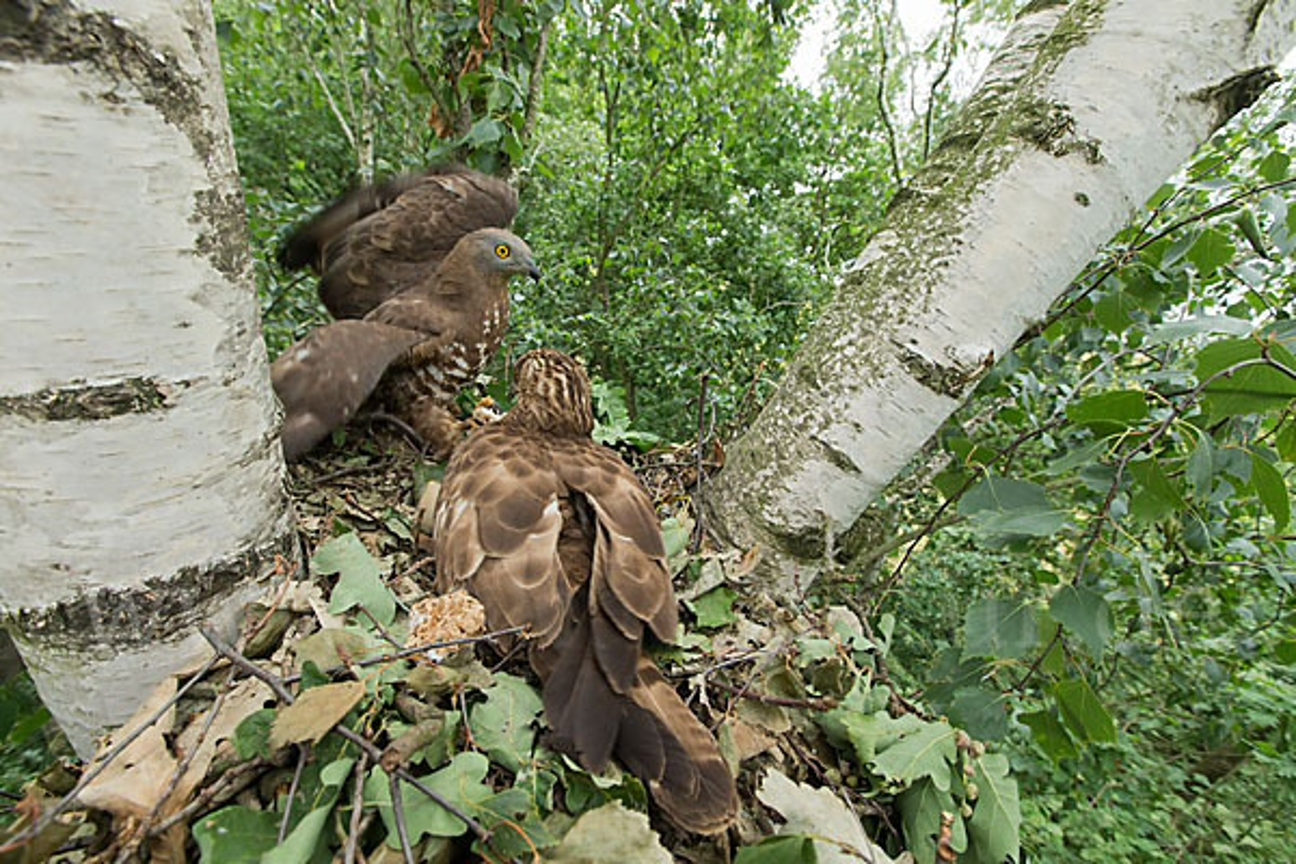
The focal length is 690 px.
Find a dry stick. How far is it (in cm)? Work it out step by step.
Pixel: (342, 731)
Opposite edges: (199, 631), (489, 837)
Apparent size = sqrt((489 - 199)**2 + (837 - 631)**2) = 356 px
Actual size ~ 25.9 cm
Depth = focal length * actual size / apparent size = 690 * 25.9 / 356 = 50.2 cm
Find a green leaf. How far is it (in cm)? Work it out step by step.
Pixel: (424, 806)
Opposite edges: (379, 813), (489, 787)
Apparent size = sqrt((489 - 379)**2 + (813 - 787)**2) = 113 px
Actual size ~ 8.3 cm
Depth = focal length * actual size / apparent size = 690 * 8.3 / 113 = 50.7 cm
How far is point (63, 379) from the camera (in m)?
0.491
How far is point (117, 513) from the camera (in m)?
0.529
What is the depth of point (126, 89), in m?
0.477
